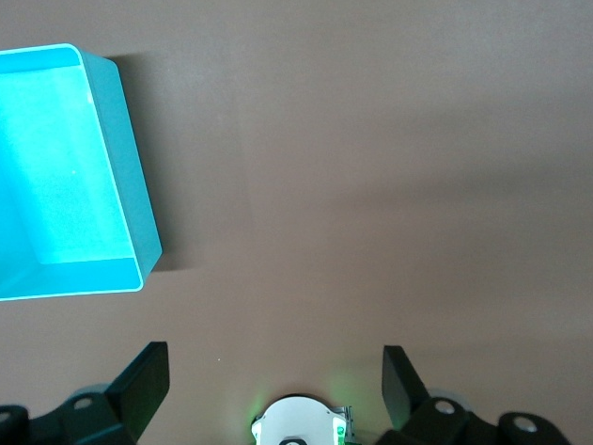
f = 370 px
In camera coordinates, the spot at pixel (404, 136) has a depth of 528 mm.
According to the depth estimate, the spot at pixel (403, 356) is 137 mm from the camera.
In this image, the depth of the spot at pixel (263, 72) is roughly 506 mm.
